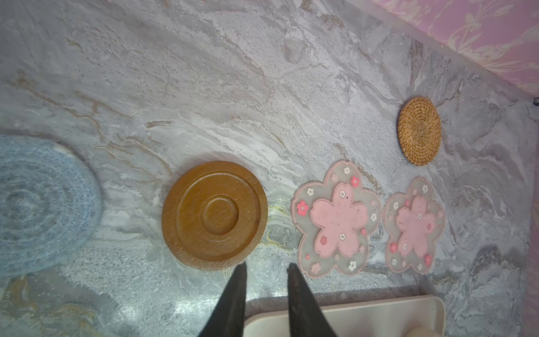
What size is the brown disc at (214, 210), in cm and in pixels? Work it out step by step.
True span ≈ 10.8 cm
Edge pixels: (211, 269), (218, 161)
Apparent span = √((218 - 211)² + (269 - 161)²) = 108 px
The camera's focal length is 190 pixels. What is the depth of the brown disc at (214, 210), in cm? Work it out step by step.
Distance from the camera = focal length × true span / apparent span = 190 × 10.8 / 108 = 19.0 cm
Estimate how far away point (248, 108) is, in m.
0.223
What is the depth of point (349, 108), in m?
0.273
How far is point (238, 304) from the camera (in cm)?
7.0
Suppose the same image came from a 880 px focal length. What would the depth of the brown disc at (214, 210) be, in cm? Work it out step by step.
Distance from the camera = focal length × true span / apparent span = 880 × 10.8 / 108 = 88.0 cm
